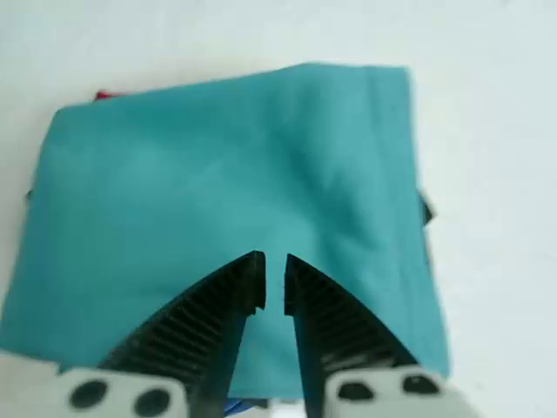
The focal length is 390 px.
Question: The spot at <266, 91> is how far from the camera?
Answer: 21.6 cm

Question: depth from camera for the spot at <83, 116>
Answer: 20.5 cm

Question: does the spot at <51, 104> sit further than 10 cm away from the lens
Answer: Yep

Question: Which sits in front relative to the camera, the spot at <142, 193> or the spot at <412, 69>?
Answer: The spot at <142, 193>

